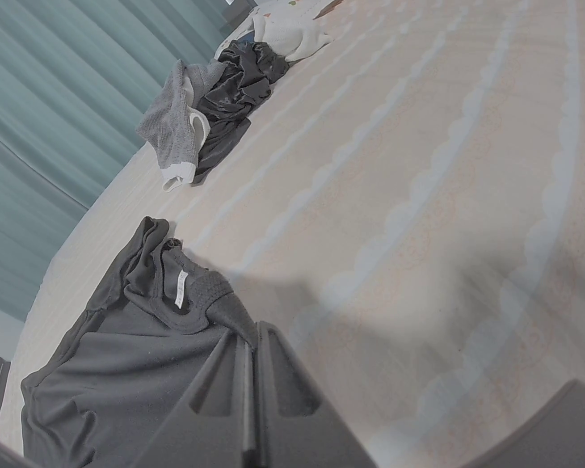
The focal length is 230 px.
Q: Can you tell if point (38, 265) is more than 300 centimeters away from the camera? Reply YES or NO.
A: NO
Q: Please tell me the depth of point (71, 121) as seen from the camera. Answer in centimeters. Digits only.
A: 91.5
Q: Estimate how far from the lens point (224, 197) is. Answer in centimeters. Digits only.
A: 25.9
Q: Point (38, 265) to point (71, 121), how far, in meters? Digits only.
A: 1.273
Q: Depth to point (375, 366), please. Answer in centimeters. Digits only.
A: 10.8
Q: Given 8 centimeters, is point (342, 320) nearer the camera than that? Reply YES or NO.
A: NO
